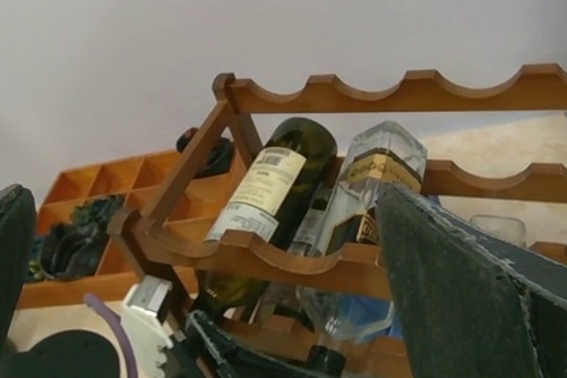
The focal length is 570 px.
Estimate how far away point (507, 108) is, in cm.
48.5
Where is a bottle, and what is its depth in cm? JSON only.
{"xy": [264, 210], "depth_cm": 54.4}
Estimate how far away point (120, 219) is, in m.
0.480
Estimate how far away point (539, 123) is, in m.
0.776
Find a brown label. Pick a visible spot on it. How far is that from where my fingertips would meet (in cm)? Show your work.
Where the fingertips would meet: pixel (205, 194), depth: about 14.9 cm
Brown label: pixel (377, 165), depth: about 53.0 cm
Forward = object depth - fingertip depth = 53.0 - 14.9 = 38.1 cm
Right of the fingertips: about 15.0 cm
Down from the fingertips: about 2.6 cm
Total distance = sqrt(forward^2 + right^2 + down^2) = sqrt(38.1^2 + 15.0^2 + 2.6^2) = 41.0 cm
